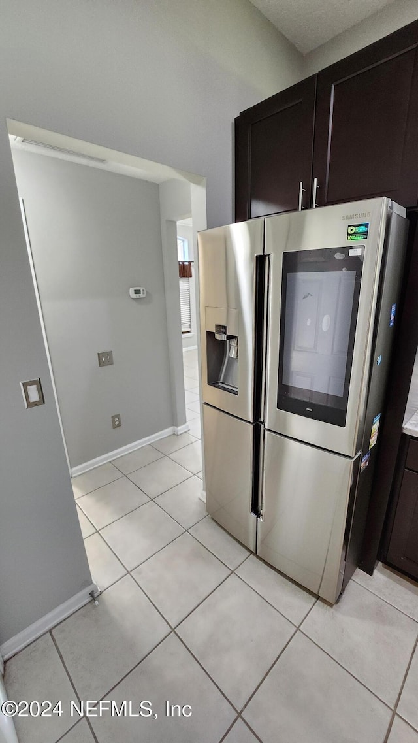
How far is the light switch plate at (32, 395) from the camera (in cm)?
126.2
